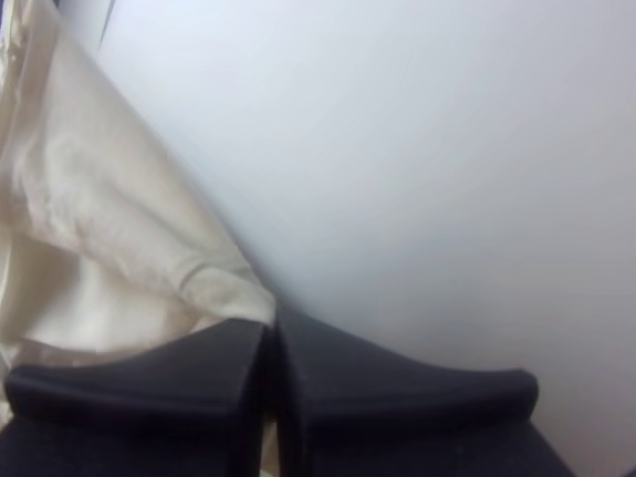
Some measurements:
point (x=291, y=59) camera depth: 57 cm
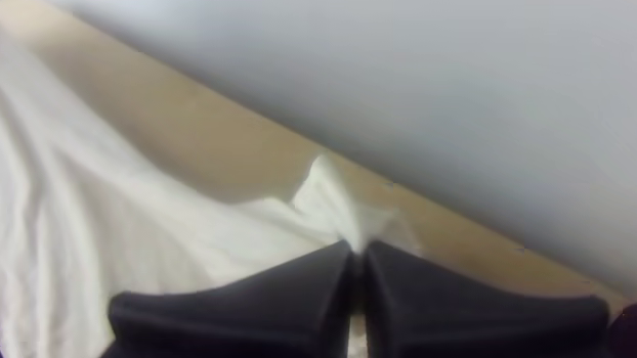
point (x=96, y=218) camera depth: 21 cm
